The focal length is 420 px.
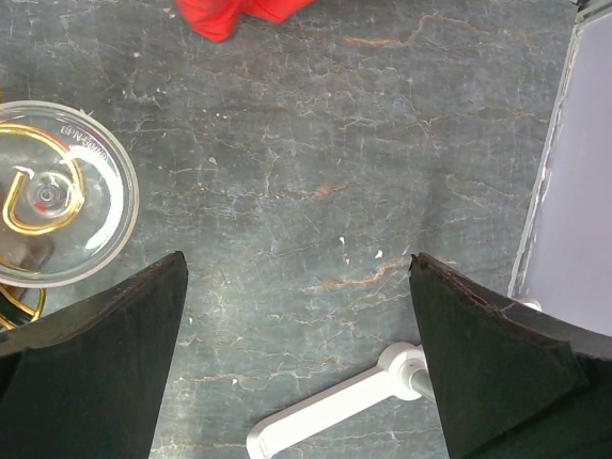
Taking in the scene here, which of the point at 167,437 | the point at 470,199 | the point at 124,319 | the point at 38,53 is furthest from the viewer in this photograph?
the point at 470,199

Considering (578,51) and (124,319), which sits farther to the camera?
(578,51)

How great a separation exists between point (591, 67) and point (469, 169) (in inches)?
9.07

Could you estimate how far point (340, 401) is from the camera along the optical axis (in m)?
0.443

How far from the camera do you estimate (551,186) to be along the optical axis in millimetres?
538

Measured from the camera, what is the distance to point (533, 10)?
0.515 meters

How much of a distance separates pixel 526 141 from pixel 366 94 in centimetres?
22.1

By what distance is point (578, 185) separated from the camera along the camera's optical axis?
519mm

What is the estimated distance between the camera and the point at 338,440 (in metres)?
0.468

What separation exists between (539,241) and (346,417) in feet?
1.077

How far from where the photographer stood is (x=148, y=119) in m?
0.399

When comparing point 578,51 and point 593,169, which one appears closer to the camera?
point 593,169

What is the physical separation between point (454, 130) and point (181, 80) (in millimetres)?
313

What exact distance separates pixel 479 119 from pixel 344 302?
274mm

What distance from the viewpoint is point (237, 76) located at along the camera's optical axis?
1.377ft

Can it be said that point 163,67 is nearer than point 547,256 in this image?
Yes

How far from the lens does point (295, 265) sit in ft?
1.463

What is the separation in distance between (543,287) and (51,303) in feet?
1.830

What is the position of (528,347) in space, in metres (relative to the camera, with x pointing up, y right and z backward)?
(-0.021, 0.040, -0.075)

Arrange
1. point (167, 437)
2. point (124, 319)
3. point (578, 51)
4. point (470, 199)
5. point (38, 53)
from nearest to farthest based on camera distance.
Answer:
point (124, 319), point (38, 53), point (167, 437), point (470, 199), point (578, 51)

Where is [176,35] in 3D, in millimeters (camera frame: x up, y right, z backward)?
(191, -127, -402)

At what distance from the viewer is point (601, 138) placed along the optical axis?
0.504 m

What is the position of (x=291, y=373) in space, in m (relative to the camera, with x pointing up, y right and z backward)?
(-0.154, -0.016, -0.450)
